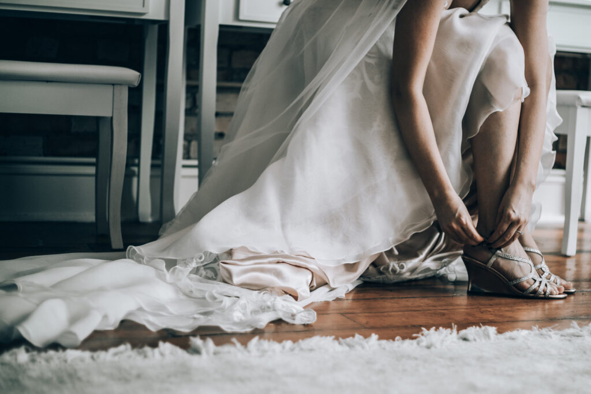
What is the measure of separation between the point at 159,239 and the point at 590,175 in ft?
6.00

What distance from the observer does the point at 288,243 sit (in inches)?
39.8

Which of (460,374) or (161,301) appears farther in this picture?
(161,301)

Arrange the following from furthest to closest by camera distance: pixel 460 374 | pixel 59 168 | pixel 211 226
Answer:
pixel 59 168 → pixel 211 226 → pixel 460 374

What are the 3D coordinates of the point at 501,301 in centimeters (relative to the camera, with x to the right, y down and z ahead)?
(37, 19, 103)

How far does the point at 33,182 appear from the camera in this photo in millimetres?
1828

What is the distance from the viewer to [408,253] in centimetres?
122

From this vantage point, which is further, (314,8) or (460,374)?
(314,8)

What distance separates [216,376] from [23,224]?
136 cm

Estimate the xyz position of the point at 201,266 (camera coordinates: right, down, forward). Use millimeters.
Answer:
(-168, 124, 1018)

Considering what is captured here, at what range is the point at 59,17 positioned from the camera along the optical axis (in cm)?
170

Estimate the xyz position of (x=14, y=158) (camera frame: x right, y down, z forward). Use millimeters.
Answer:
(-896, -122, 1830)

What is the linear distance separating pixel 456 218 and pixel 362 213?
0.17 m

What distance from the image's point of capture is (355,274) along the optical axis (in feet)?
3.56

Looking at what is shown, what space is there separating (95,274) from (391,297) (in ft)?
1.69

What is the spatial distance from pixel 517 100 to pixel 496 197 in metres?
0.19

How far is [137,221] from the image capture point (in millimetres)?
1918

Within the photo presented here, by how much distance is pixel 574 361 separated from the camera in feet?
2.31

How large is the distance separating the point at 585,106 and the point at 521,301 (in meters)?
0.76

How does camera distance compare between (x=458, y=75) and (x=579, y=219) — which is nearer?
(x=458, y=75)

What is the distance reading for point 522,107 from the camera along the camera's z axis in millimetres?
1098

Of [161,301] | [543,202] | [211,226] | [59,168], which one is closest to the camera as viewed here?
[161,301]

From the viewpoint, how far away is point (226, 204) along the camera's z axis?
104 centimetres
